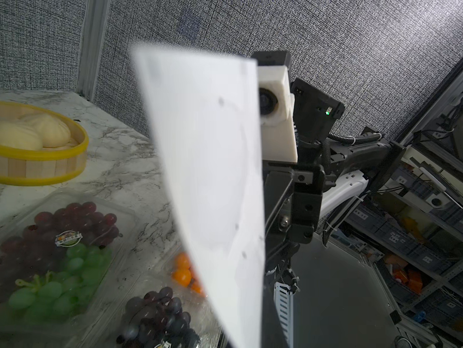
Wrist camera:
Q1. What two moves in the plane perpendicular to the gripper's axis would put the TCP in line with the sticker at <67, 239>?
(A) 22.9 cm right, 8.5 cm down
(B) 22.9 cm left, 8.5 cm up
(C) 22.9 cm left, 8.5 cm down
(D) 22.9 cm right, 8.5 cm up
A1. C

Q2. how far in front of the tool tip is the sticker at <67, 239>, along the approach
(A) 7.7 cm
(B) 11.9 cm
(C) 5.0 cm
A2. B

